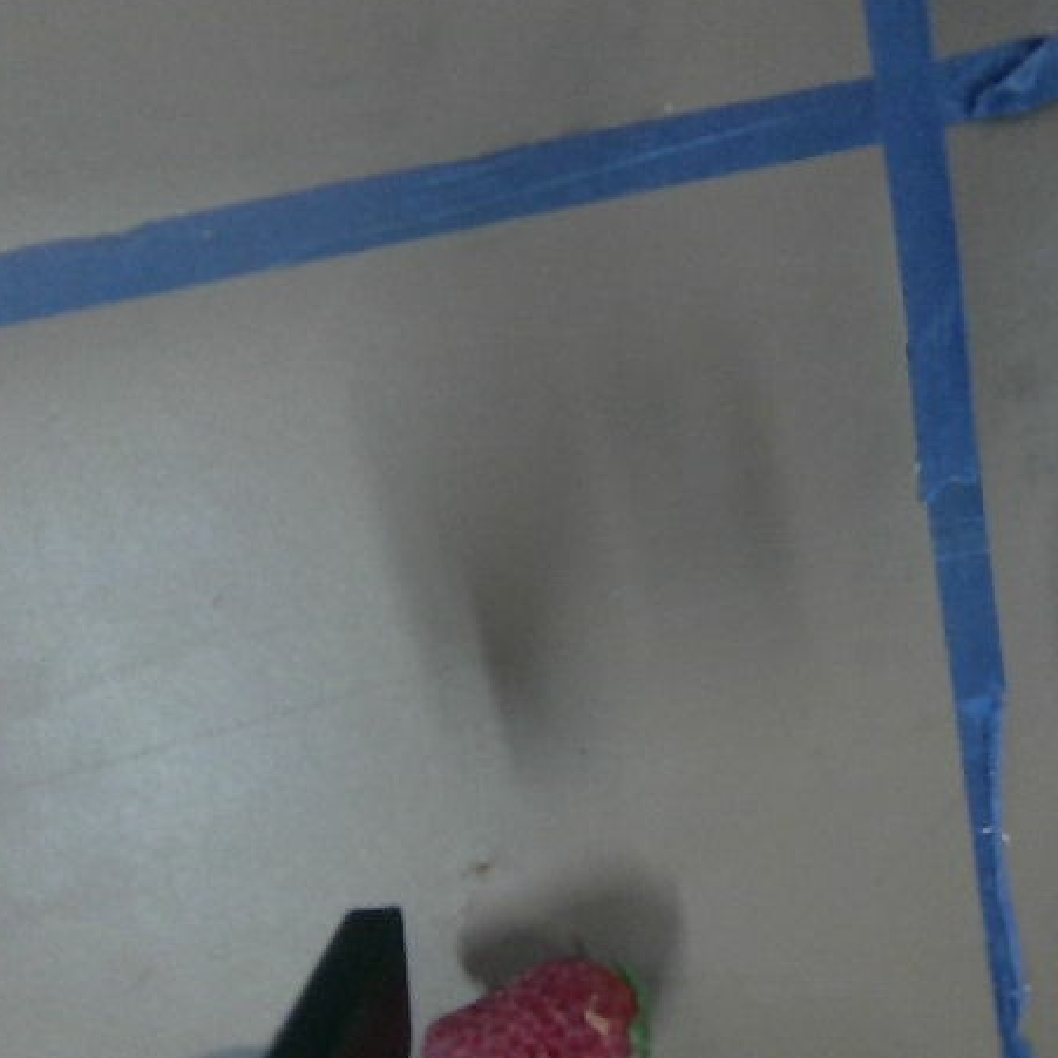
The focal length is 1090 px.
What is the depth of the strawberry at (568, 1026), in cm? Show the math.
Physical size ~ 3.5 cm
Edge pixels: (432, 1026), (643, 1026)
Size in the image = 643 - 432 = 211 px
Depth = focal length * physical size / size in the image = 1090 * 3.5 / 211 = 18.1 cm
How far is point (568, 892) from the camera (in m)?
0.193
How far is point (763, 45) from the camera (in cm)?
16.3
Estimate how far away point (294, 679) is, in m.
0.176
